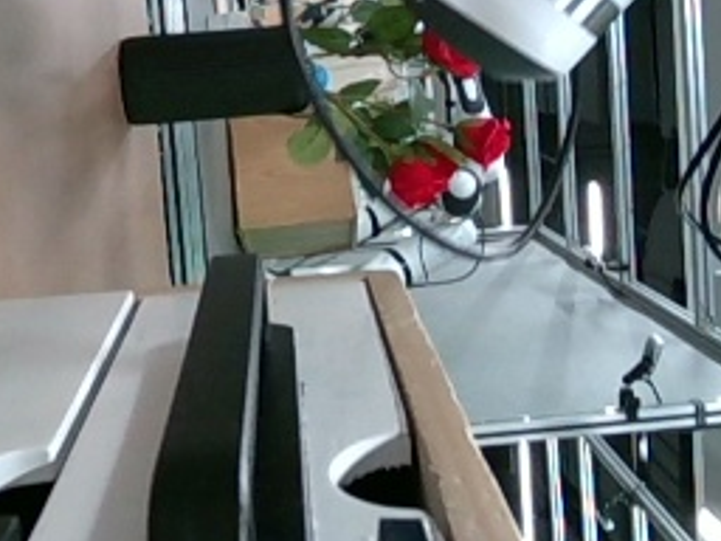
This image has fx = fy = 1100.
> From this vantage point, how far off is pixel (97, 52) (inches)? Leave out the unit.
39
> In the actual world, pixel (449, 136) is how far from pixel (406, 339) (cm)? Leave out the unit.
88
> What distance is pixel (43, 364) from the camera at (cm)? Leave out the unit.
31
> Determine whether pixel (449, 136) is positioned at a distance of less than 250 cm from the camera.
Yep
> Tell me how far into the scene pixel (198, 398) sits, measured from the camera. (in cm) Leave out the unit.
17
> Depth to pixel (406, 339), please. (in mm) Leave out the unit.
317
